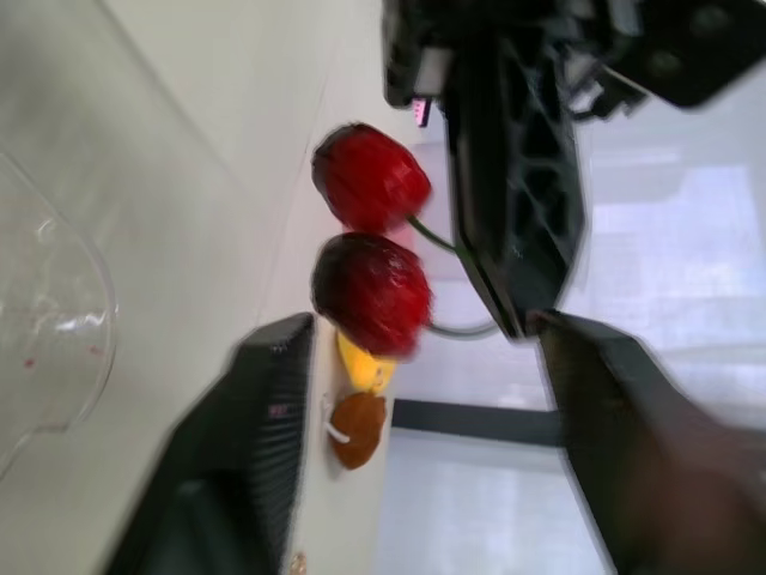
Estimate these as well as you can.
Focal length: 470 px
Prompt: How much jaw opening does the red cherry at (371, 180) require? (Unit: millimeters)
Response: I'd say 24 millimeters.

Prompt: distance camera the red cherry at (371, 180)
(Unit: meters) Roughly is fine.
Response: About 0.11 meters.

